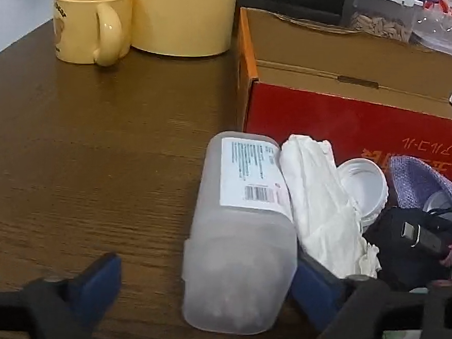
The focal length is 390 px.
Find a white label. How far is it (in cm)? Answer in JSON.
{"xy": [253, 181], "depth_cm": 16.4}
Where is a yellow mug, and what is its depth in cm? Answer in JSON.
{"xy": [93, 18], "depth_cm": 38.7}
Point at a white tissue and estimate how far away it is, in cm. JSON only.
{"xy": [327, 216], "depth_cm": 17.1}
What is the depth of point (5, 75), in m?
0.39
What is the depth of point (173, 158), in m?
0.29
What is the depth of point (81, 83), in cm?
38.3
